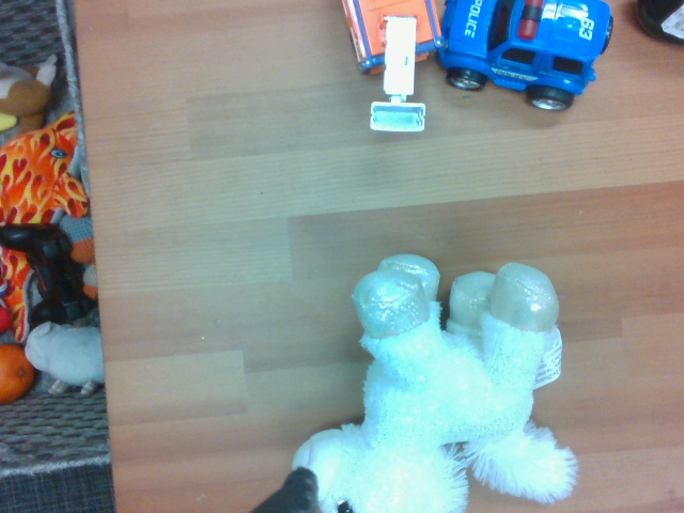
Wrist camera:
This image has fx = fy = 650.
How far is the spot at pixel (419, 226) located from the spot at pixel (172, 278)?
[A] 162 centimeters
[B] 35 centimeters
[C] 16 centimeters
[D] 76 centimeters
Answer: C
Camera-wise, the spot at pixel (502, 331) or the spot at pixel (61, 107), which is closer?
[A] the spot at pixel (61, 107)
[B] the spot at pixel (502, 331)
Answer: B
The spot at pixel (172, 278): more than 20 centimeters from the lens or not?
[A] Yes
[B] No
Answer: A
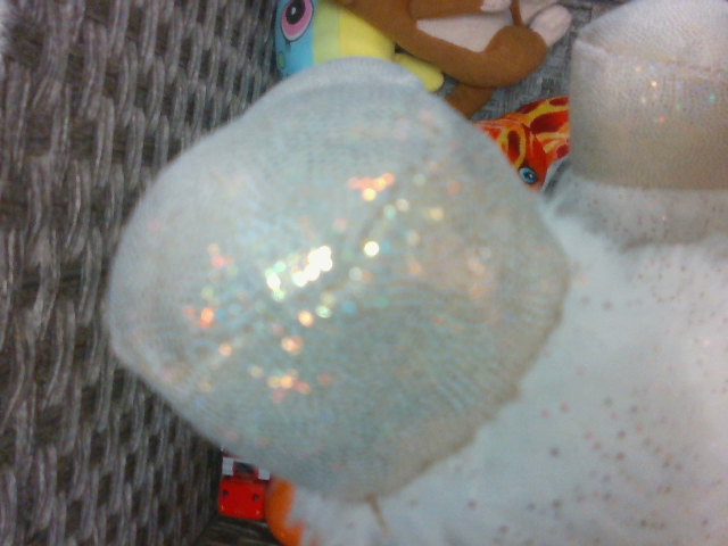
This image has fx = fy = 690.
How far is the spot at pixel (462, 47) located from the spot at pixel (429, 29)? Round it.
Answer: 3 centimeters
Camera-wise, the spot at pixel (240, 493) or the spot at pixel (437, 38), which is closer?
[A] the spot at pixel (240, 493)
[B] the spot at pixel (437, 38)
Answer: B
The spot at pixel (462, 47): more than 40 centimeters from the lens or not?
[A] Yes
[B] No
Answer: A
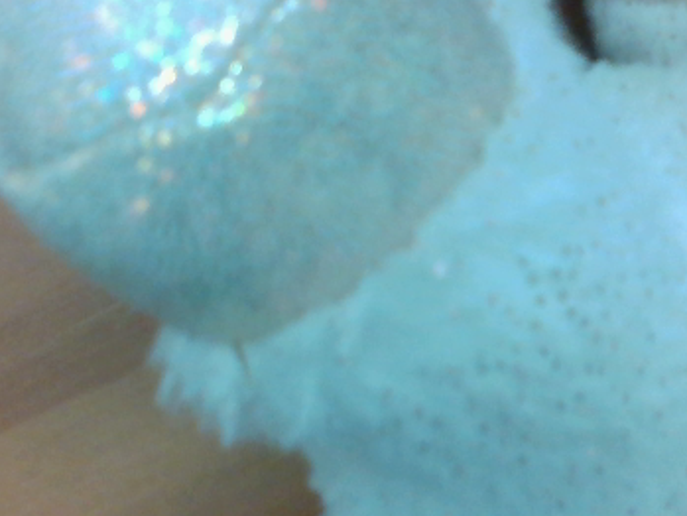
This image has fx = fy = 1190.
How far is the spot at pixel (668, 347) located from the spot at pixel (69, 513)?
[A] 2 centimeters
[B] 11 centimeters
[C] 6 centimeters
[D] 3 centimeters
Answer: B
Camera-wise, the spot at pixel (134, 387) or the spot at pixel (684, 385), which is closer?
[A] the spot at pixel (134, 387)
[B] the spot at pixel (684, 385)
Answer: B
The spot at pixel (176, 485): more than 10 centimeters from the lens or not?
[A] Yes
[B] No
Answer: A
